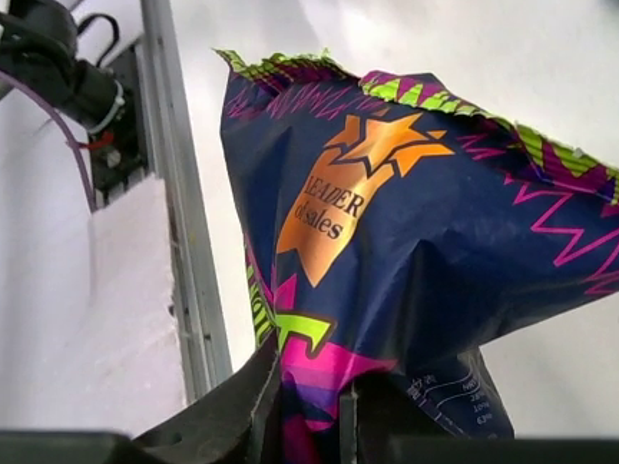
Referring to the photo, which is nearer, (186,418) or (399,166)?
(186,418)

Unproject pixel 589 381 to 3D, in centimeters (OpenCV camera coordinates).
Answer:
(14.5, 7.7, 27.5)

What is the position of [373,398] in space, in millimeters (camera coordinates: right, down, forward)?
(11, 28, 91)

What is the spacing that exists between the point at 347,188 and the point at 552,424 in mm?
226

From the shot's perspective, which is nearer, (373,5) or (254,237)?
(254,237)

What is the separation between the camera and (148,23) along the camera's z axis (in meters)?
0.72

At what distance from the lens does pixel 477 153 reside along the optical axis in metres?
0.11

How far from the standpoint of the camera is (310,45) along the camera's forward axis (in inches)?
20.65

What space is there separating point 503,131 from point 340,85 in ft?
0.15

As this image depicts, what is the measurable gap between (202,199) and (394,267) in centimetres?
43.3

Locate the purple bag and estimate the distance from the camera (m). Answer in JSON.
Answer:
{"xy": [457, 239], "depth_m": 0.103}

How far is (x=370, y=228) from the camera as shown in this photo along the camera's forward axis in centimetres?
11.0

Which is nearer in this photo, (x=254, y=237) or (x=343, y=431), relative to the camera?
(x=343, y=431)

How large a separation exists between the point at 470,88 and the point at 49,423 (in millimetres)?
459

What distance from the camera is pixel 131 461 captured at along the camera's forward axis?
0.04m

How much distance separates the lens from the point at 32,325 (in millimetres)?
597

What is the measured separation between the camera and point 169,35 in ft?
2.25

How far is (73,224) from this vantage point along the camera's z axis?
635mm
